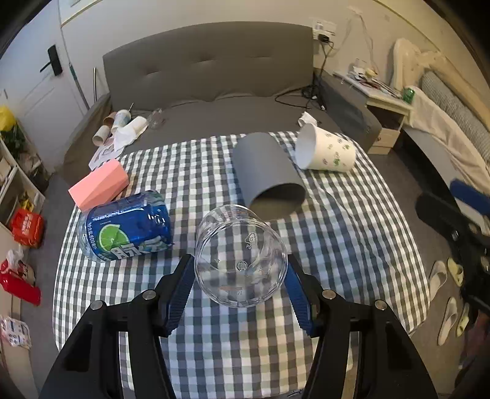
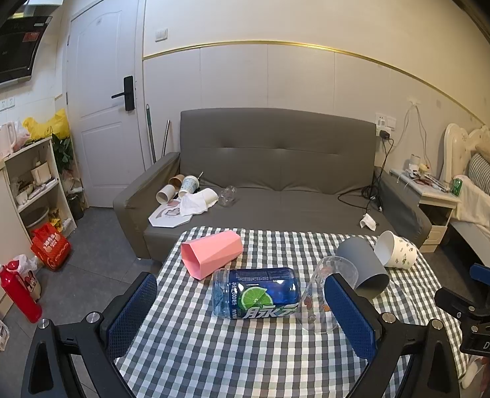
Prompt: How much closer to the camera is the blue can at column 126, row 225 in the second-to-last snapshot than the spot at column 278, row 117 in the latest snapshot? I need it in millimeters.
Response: 866

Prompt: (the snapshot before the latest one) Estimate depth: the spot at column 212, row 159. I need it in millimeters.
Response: 301

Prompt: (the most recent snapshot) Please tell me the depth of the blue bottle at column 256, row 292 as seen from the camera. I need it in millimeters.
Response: 231

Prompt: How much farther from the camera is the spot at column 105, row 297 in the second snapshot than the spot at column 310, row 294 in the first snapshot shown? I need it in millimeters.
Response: 697

